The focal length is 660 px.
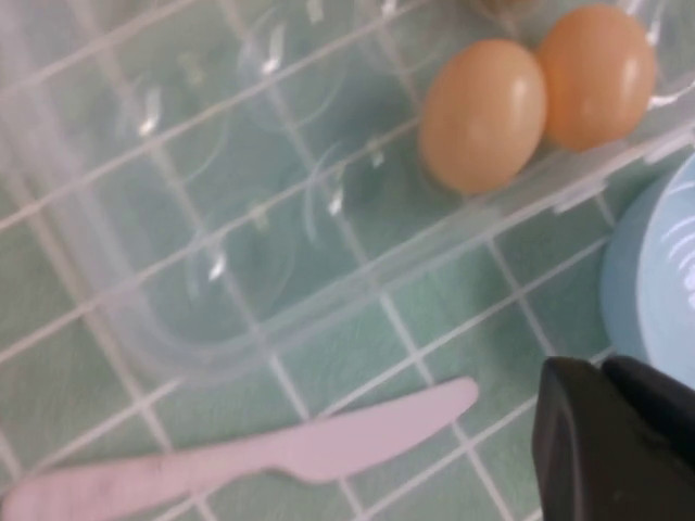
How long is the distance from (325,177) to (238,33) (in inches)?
2.70

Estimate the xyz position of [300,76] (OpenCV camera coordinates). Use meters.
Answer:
(-0.020, -0.079, 0.273)

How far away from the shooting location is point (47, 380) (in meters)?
0.257

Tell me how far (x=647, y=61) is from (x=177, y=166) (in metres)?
0.182

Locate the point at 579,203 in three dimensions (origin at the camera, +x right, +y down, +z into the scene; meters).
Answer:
(0.098, -0.027, 0.282)

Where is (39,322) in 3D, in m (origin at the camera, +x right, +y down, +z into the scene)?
(-0.120, 0.022, 0.258)

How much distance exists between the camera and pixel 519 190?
10.96 inches

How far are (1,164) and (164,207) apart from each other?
0.212ft

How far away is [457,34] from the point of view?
27.8 centimetres

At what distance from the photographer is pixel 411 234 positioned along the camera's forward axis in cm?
27.4

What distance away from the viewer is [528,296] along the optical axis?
0.278m

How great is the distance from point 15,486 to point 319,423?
0.118 metres

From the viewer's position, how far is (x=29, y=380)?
257 mm

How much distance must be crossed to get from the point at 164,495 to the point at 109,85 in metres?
0.164

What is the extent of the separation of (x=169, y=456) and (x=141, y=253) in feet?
0.262

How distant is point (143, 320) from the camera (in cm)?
26.2

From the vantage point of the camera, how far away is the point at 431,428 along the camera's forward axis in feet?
0.888

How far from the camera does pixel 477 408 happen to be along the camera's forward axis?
27.3 centimetres
